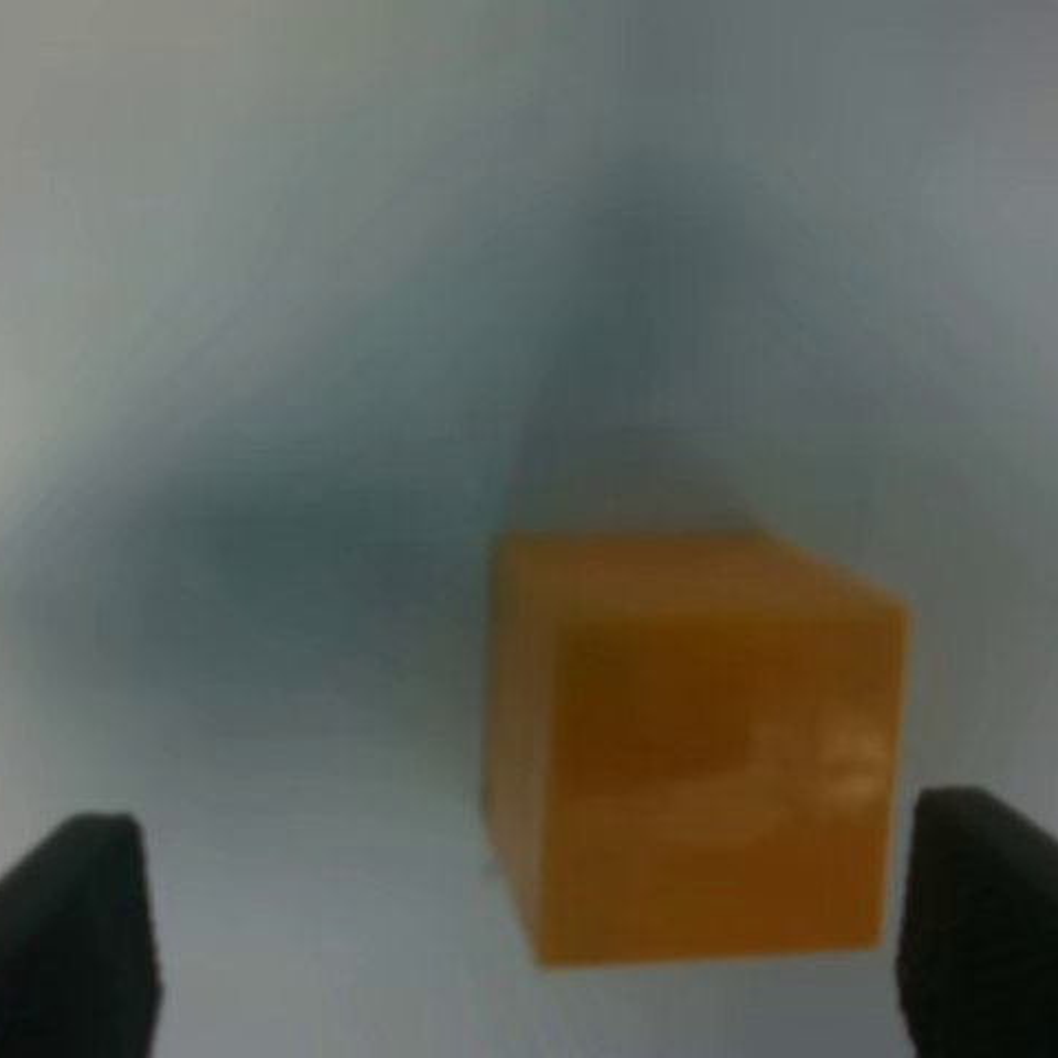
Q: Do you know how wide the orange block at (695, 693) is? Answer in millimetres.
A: 51 mm.
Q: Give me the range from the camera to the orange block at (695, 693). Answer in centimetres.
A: 14.3 cm.
